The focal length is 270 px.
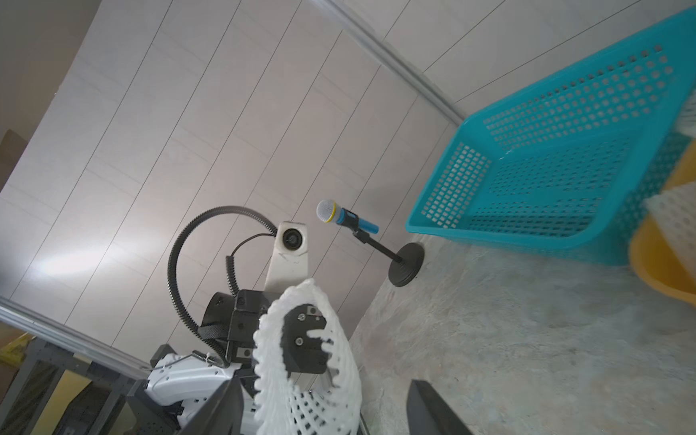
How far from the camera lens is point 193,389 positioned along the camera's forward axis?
14.57 inches

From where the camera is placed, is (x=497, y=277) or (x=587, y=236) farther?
(x=497, y=277)

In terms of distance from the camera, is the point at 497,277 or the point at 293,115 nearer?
the point at 497,277

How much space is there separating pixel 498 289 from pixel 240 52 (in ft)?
2.49

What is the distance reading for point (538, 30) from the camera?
53.0 centimetres

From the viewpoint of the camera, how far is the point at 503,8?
0.53m

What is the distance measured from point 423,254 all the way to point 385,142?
0.32 m

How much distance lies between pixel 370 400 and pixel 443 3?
76.0 centimetres

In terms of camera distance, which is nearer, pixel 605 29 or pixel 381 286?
pixel 605 29

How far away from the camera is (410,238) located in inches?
30.17

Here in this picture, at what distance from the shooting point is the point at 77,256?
25.07 inches

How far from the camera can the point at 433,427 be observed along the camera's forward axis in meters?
0.07

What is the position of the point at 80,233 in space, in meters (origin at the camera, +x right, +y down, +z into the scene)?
(-0.696, 0.038, 0.635)

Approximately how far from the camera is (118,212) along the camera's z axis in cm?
65.3

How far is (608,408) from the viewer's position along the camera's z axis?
0.27 metres

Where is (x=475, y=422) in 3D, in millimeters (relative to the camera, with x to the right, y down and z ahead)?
(168, 254, 354)

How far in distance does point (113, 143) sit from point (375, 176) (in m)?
0.69
